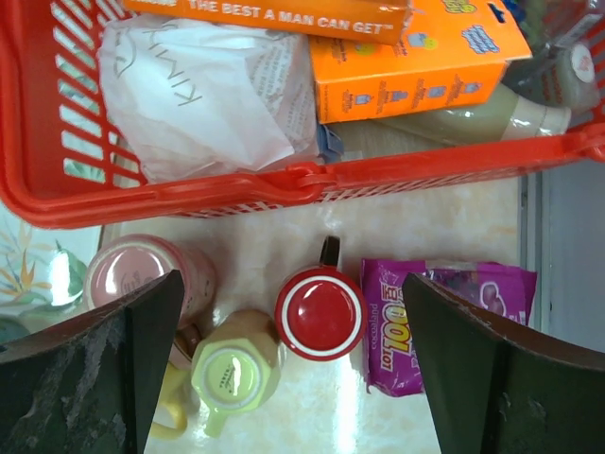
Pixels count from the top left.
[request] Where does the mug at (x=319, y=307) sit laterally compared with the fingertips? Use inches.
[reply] 0.8 inches right
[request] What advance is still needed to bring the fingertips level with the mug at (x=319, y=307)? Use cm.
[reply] 7.6 centimetres
